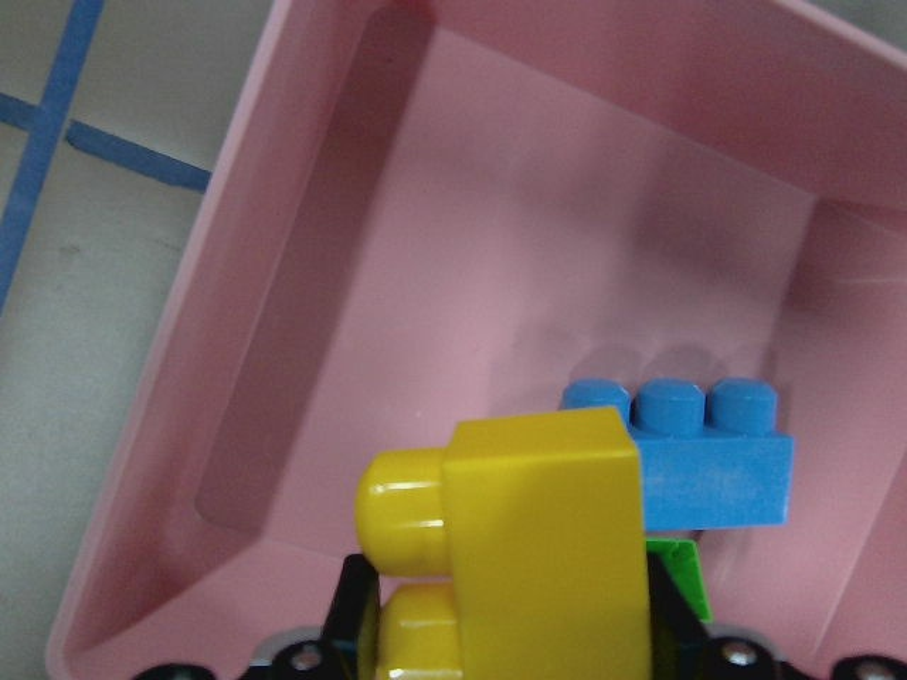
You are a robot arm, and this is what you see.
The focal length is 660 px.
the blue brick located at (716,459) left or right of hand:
Right
